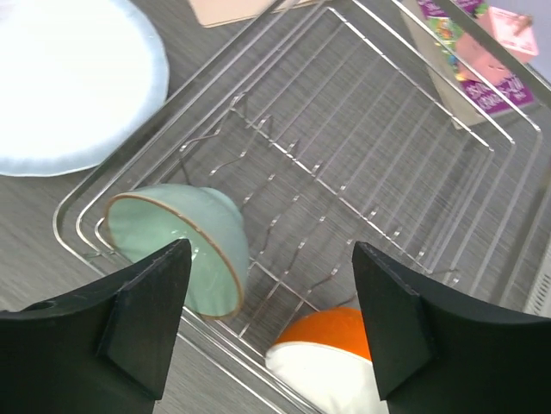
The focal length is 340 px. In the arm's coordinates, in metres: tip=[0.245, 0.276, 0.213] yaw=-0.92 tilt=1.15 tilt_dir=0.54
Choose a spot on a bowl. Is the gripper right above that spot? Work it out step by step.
Bowl: pixel (146, 217)
Spot straight below the gripper: (243, 264)
Error right in the picture ≈ -0.069 m
Error up in the picture ≈ 0.034 m
Picture right, in the arm's axes = (cos(yaw), sin(yaw)) = (cos(-0.92), sin(-0.92)) = (0.606, -0.796)
Picture up, in the arm's axes = (-sin(yaw), cos(yaw)) = (0.796, 0.606)
Move = error right · picture right + error up · picture up = -0.069 · (0.606, -0.796) + 0.034 · (0.796, 0.606) = (-0.015, 0.076) m
New position = tip + move = (0.245, 0.276) + (-0.015, 0.076) = (0.230, 0.352) m
Length of the move = √((-0.015)² + 0.076²) = 0.077 m
Lined up (within 0.02 m)? 0.077 ≥ 0.02, so no
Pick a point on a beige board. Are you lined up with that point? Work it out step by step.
Beige board: pixel (213, 13)
Spot straight below the gripper: (243, 264)
Error right in the picture ≈ -0.032 m
Error up in the picture ≈ 0.298 m
Picture right, in the arm's axes = (cos(yaw), sin(yaw)) = (cos(-0.92), sin(-0.92)) = (0.606, -0.796)
Picture up, in the arm's axes = (-sin(yaw), cos(yaw)) = (0.796, 0.606)
Move = error right · picture right + error up · picture up = -0.032 · (0.606, -0.796) + 0.298 · (0.796, 0.606) = (0.218, 0.206) m
New position = tip + move = (0.245, 0.276) + (0.218, 0.206) = (0.463, 0.482) m
Length of the move = √(0.218² + 0.206²) = 0.300 m
Lined up (within 0.02 m)? 0.300 ≥ 0.02, so no
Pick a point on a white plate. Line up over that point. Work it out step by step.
White plate: pixel (84, 65)
Spot straight below the gripper: (243, 264)
Error right in the picture ≈ -0.152 m
Error up in the picture ≈ 0.197 m
Picture right, in the arm's axes = (cos(yaw), sin(yaw)) = (cos(-0.92), sin(-0.92)) = (0.606, -0.796)
Picture up, in the arm's axes = (-sin(yaw), cos(yaw)) = (0.796, 0.606)
Move = error right · picture right + error up · picture up = -0.152 · (0.606, -0.796) + 0.197 · (0.796, 0.606) = (0.065, 0.240) m
New position = tip + move = (0.245, 0.276) + (0.065, 0.240) = (0.310, 0.516) m
Length of the move = √(0.065² + 0.240²) = 0.249 m
Lined up before moving (within 0.02 m)? 0.249 ≥ 0.02, so no
